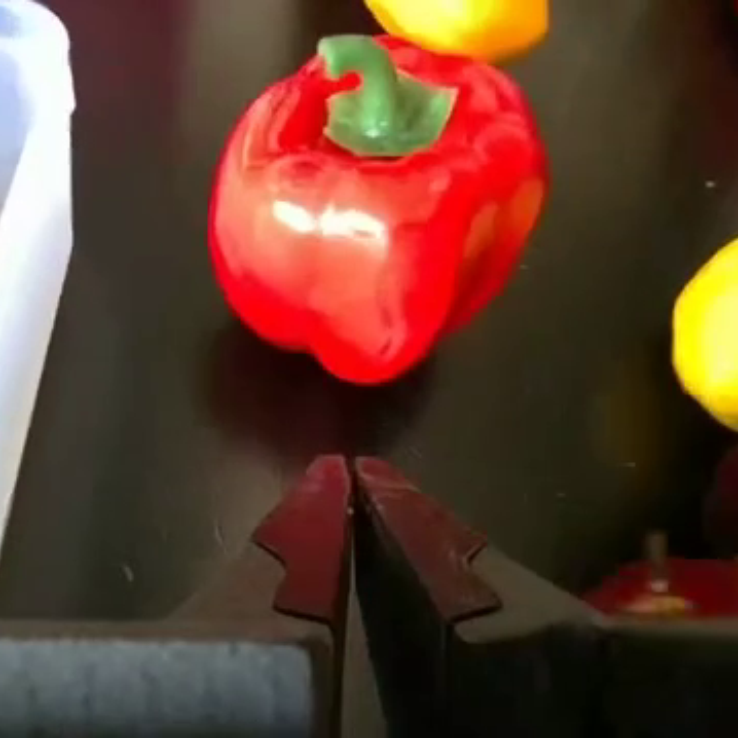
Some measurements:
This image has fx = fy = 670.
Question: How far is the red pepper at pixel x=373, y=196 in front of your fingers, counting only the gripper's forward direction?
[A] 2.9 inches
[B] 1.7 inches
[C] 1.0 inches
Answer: [B] 1.7 inches

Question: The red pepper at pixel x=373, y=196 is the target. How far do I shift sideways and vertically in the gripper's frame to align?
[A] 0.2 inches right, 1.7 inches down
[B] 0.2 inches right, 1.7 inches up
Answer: [B] 0.2 inches right, 1.7 inches up

